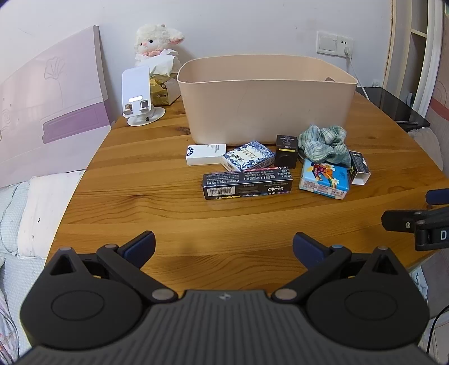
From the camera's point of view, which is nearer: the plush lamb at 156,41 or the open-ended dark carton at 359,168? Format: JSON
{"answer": "open-ended dark carton"}
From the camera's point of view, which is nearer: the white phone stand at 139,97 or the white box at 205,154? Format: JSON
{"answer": "white box"}
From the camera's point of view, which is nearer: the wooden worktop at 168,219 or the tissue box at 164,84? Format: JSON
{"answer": "wooden worktop"}
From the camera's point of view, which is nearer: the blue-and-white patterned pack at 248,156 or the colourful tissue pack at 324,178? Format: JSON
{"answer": "colourful tissue pack"}
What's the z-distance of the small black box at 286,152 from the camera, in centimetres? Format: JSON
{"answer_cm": 28.5}
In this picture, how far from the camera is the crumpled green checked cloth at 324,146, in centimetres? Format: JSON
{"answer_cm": 26.9}
